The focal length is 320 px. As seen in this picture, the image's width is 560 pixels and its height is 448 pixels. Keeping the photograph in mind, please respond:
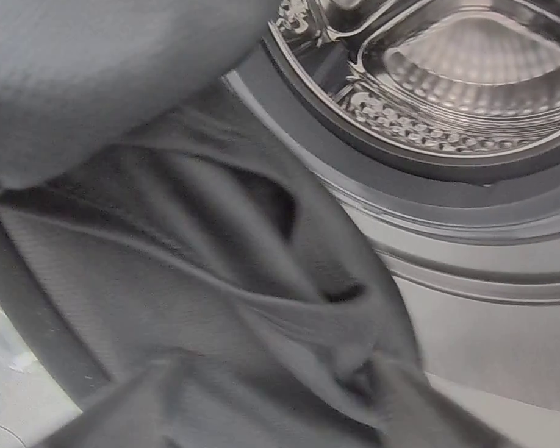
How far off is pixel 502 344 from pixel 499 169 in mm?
171

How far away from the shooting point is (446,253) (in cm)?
24.0

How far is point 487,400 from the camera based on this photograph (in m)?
0.350

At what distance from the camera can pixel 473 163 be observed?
0.784ft

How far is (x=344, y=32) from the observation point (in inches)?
17.92

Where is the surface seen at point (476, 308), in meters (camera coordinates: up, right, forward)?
(-0.076, 0.171, 0.251)

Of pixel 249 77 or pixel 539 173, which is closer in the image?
pixel 539 173

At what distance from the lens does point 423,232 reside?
0.796 ft

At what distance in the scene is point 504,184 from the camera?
0.200 metres

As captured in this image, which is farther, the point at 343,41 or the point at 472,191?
the point at 343,41

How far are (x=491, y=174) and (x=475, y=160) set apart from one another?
25 mm

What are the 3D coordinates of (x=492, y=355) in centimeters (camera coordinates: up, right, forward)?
(-14.1, 22.0, 28.5)

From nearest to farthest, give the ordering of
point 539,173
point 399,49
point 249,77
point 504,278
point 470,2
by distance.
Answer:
point 539,173
point 504,278
point 249,77
point 470,2
point 399,49

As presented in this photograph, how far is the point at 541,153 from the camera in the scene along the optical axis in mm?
187

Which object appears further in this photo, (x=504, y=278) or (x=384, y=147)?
(x=384, y=147)

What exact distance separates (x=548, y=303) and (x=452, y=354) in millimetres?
174

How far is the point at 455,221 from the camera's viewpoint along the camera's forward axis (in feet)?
0.699

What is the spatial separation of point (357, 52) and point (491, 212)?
391mm

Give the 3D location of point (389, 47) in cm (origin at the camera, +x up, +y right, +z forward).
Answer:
(27.0, 17.3, 43.3)

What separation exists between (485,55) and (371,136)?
230 millimetres

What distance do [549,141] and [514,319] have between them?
0.144 metres

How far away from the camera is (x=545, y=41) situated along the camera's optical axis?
280 mm

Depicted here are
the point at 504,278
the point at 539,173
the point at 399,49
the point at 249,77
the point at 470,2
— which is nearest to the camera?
the point at 539,173
